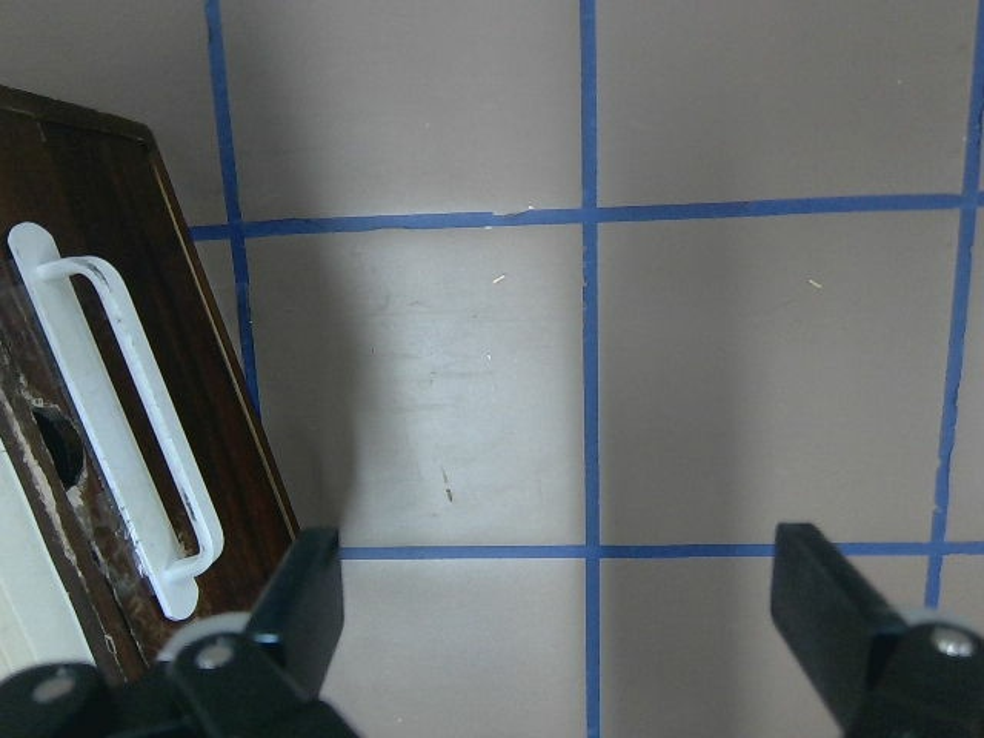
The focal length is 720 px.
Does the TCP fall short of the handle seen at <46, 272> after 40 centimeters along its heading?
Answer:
No.
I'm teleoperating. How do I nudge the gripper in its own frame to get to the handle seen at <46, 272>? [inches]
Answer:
8.7 inches left; 1.8 inches up; 6.7 inches forward.
